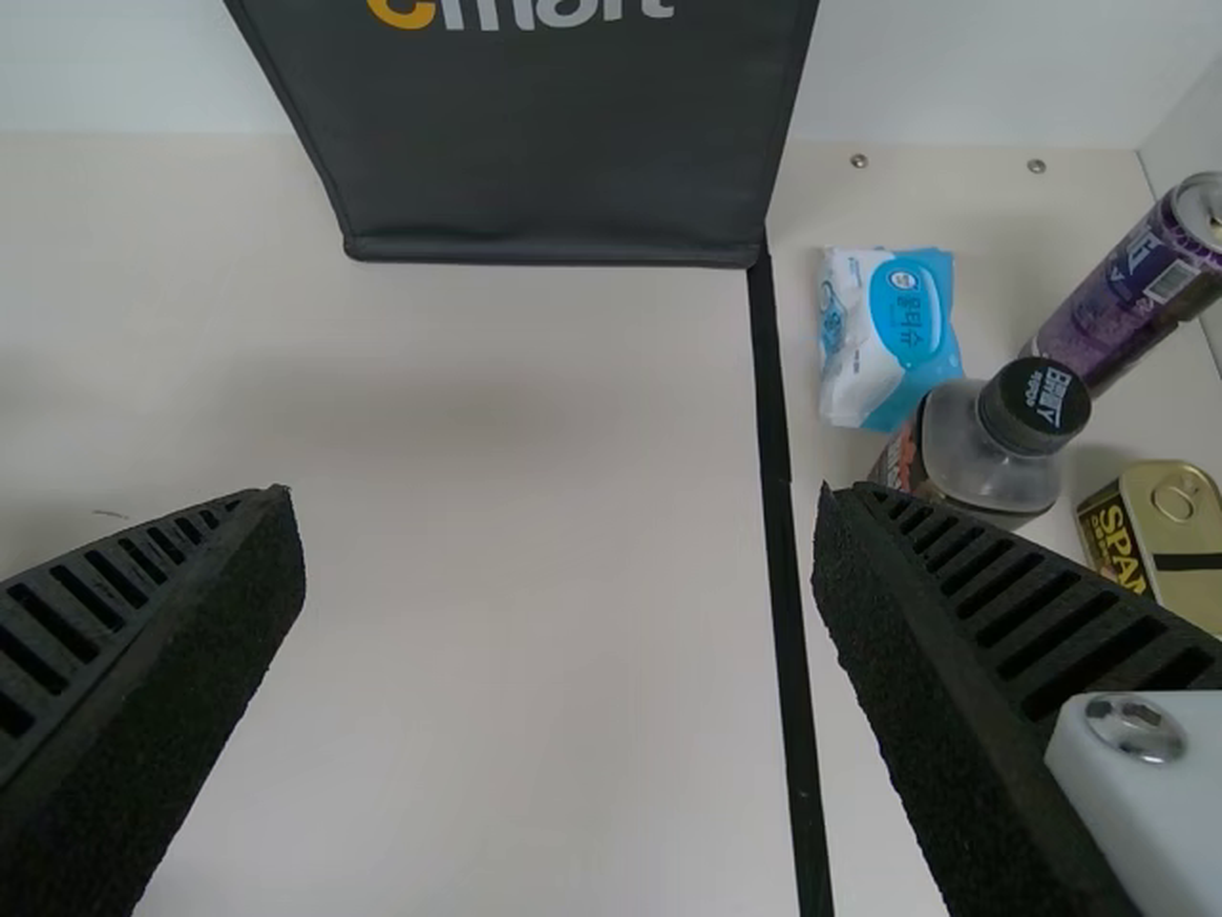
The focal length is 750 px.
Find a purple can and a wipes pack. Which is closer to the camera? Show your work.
Purple can: pixel (1137, 287), depth ≈ 40.7 cm
Wipes pack: pixel (888, 335), depth ≈ 45.8 cm
Depths: 40.7 < 45.8
Closer to the camera: purple can
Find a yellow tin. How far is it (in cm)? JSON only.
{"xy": [1156, 535], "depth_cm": 41.8}
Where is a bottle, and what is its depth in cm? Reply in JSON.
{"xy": [984, 449], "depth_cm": 33.3}
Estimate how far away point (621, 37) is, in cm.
39.3
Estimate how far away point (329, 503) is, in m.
0.47
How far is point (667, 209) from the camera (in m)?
0.51
